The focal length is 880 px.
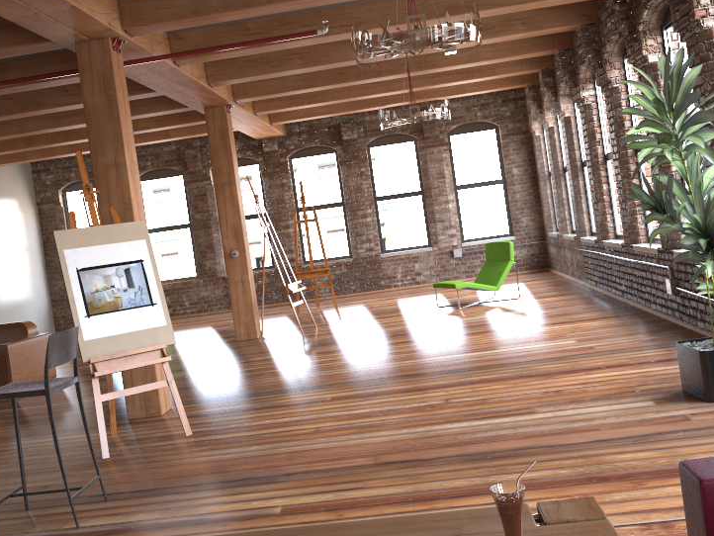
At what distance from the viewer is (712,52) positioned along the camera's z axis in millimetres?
6533

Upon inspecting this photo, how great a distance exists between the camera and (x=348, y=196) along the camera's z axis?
16.1 m

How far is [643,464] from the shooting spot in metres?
4.29

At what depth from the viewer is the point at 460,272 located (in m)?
16.1

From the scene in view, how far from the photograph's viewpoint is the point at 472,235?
1615 cm

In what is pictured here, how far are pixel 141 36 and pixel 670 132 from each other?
449 cm

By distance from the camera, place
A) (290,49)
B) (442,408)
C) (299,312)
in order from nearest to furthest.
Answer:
(442,408)
(290,49)
(299,312)

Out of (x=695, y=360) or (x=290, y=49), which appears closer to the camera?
(x=695, y=360)

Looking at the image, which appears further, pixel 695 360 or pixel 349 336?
pixel 349 336

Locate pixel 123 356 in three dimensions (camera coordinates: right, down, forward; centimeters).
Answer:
(-163, 61, 606)

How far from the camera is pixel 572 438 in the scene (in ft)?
16.0

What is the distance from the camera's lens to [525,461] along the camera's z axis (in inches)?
180

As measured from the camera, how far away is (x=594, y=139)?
10.9 metres

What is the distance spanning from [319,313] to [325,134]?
3.98 meters

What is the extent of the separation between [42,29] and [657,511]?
17.3ft

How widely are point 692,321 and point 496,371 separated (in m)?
1.99

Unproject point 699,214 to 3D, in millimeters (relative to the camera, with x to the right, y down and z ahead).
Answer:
(1974, -313, 5128)

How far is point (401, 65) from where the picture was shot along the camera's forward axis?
229 inches

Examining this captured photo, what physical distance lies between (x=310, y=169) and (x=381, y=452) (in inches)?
457

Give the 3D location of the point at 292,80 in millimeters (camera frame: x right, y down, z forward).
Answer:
(-837, -2421, 11211)

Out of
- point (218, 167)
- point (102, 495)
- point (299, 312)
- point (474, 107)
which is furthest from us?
point (474, 107)

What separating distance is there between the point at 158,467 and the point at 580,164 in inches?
340

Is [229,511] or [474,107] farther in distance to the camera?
[474,107]
